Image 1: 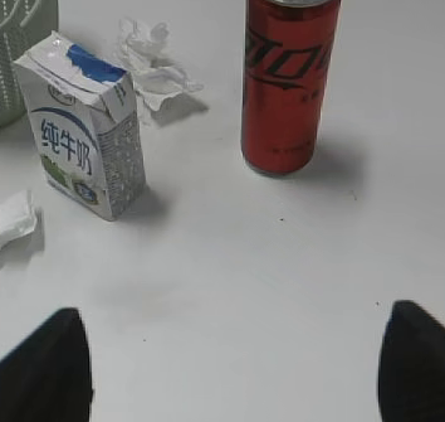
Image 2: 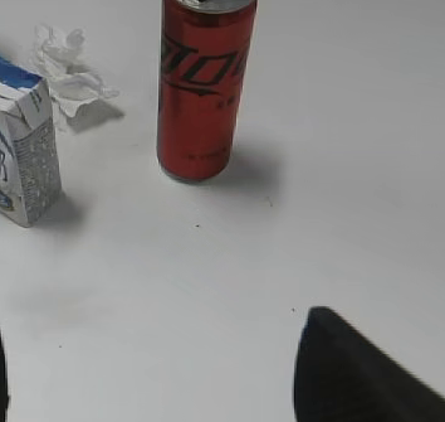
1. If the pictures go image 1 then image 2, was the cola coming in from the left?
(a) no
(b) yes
a
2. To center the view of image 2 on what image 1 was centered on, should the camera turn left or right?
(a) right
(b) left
b
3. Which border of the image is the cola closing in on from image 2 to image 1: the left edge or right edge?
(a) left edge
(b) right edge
b
